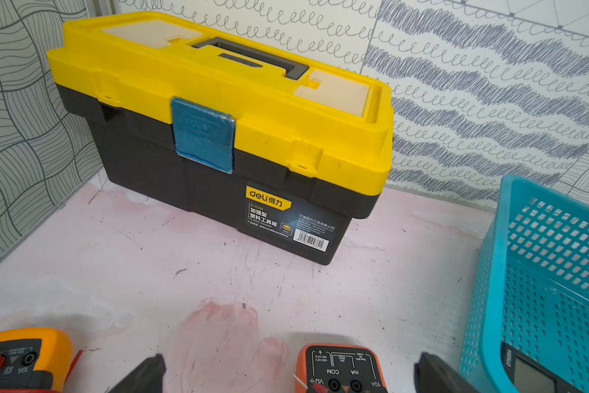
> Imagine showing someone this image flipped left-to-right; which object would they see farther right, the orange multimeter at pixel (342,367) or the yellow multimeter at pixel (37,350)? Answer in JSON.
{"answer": "the yellow multimeter"}
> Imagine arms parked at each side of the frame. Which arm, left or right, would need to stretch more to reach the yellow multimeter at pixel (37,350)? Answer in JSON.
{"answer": "right"}
